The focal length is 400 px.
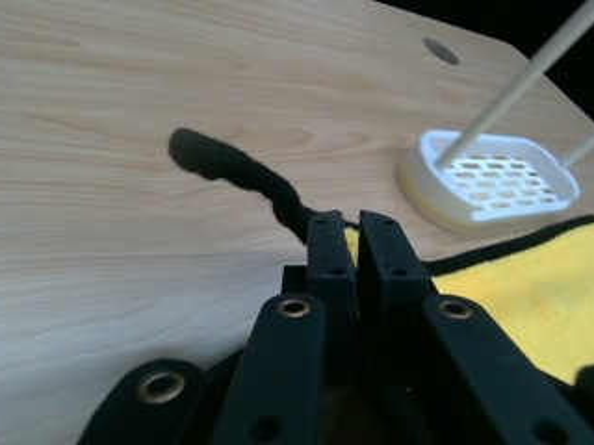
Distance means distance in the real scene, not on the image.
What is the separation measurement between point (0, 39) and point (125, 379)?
0.21 m

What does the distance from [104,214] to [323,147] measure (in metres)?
0.13

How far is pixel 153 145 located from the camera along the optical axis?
0.19 m

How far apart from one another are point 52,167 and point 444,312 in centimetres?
15.8

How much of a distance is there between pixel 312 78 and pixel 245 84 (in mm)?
61

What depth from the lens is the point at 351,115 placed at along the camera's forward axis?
0.923 ft

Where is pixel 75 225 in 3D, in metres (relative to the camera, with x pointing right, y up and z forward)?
(-0.082, -0.001, 0.152)

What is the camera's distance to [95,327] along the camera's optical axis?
13.3 cm

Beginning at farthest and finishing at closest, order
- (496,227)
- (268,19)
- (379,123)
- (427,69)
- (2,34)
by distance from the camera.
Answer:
(427,69) > (268,19) > (379,123) > (496,227) > (2,34)

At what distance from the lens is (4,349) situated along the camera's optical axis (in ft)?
0.39

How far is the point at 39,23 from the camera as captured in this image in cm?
21.1

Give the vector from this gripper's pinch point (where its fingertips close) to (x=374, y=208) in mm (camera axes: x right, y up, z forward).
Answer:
(30, 15, 115)

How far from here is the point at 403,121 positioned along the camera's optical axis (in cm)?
31.0

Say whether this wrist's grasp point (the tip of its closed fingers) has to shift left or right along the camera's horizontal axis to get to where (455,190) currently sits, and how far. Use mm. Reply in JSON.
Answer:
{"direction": "right", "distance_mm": 77}

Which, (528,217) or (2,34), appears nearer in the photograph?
(2,34)

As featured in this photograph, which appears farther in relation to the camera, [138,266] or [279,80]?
[279,80]

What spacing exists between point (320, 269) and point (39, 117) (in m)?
0.16

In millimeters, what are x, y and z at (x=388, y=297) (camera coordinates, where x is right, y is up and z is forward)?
(18, -15, 78)

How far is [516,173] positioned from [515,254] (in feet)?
0.28

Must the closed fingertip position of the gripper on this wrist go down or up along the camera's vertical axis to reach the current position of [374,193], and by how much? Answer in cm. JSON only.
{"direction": "up", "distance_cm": 2.4}

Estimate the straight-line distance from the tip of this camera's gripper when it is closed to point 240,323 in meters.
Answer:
0.06

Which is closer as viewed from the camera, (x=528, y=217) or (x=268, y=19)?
(x=528, y=217)

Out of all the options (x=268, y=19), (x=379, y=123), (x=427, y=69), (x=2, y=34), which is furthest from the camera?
(x=427, y=69)

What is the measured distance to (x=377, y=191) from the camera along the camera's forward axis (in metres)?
0.24

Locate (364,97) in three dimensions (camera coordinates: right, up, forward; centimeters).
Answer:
(5.2, 9.6, 30.7)

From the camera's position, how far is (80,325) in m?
0.13

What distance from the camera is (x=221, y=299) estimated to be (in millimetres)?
156
